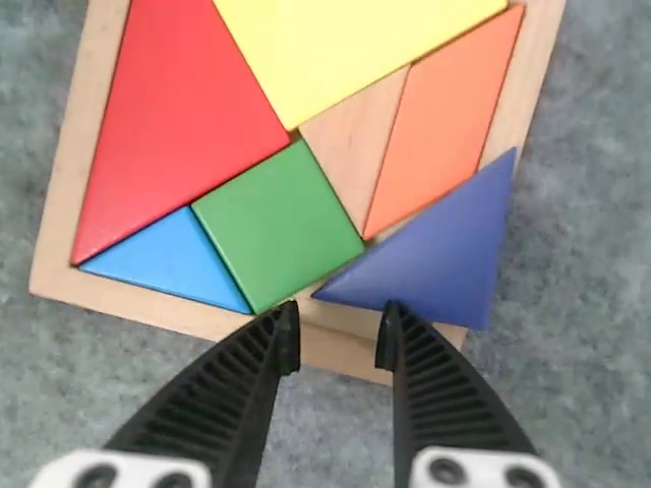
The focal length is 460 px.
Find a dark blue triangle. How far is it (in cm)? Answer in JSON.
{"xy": [437, 255], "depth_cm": 12.5}
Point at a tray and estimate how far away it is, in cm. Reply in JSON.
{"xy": [62, 204], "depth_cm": 12.7}
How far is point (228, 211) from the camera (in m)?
0.13
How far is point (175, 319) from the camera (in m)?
0.13
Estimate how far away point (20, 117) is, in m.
0.13
